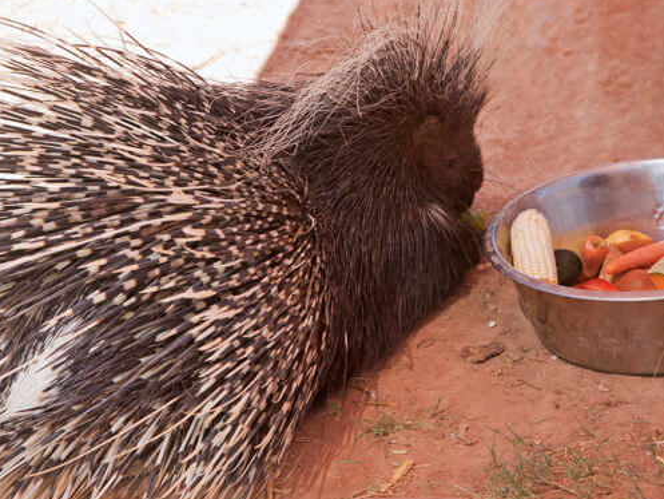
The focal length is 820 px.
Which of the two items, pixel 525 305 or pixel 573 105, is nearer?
pixel 525 305

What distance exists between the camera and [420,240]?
8.04ft

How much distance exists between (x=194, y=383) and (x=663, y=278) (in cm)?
122

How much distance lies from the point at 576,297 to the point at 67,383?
1181 mm

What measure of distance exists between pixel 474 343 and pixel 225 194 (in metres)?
0.90

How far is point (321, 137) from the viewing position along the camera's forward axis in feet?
7.58

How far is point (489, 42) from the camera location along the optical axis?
8.46 ft

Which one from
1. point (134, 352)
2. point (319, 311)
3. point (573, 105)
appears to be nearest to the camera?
point (134, 352)

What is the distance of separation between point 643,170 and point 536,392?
0.74 meters

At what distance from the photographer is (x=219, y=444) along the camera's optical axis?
5.83ft

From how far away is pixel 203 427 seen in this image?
5.83ft

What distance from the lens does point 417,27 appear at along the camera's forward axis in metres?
2.53

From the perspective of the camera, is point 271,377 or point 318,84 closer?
point 271,377

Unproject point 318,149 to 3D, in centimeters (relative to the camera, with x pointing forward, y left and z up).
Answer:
(232, 4, 28)

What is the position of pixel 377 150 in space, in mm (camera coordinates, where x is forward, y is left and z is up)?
(2364, -129, 284)

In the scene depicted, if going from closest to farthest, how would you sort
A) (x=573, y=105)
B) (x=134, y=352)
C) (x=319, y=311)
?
(x=134, y=352)
(x=319, y=311)
(x=573, y=105)

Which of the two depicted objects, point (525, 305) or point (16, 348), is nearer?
point (16, 348)

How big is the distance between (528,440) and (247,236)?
829 mm

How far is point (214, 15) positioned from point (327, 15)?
2.06ft

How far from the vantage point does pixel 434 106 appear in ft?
8.08

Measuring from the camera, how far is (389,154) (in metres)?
2.38

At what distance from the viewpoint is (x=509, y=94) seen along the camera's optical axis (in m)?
3.45

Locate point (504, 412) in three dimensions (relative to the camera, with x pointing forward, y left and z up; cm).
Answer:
(210, -44, -41)
